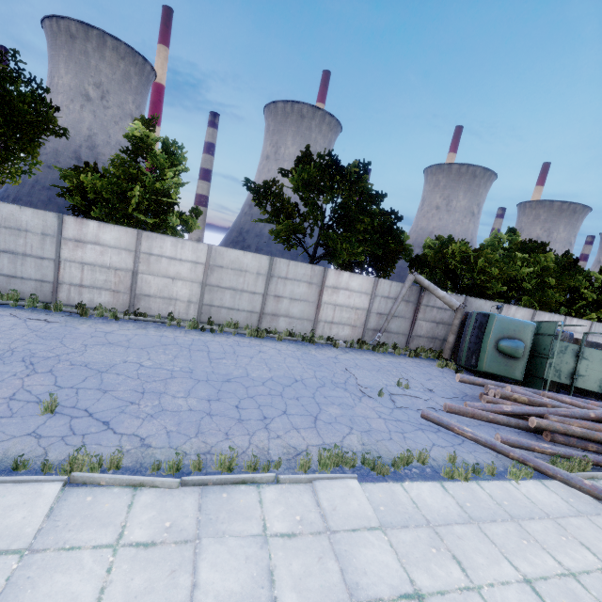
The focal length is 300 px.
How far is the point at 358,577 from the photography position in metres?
4.22

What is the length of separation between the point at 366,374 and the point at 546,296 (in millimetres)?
16878

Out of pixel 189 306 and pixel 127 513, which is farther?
pixel 189 306

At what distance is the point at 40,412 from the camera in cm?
602

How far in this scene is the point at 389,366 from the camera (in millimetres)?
13492

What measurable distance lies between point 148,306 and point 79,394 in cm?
713

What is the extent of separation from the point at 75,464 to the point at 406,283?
1532 cm

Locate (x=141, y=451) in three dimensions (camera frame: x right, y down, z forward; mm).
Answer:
(-3006, 2829, 5676)

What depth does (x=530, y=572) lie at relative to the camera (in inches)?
191

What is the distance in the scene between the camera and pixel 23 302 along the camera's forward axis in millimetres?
11734

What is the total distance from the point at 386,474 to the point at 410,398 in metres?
4.66

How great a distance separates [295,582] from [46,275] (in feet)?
46.6

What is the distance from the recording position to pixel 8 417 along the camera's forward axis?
582 centimetres

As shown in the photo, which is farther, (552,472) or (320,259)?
(320,259)

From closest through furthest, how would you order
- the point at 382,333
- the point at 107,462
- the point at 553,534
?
1. the point at 107,462
2. the point at 553,534
3. the point at 382,333

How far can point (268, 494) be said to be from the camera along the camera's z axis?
5301 millimetres

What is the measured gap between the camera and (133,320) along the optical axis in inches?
502

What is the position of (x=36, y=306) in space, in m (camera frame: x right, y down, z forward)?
(-10.43, 0.20, 11.86)

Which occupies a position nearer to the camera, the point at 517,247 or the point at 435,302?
the point at 435,302

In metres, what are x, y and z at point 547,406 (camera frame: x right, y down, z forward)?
(8.64, 3.70, 10.53)

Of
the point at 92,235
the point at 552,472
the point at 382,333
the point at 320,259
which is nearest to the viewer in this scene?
the point at 552,472

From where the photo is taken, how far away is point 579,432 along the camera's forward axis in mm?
9430

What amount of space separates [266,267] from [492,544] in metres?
12.1
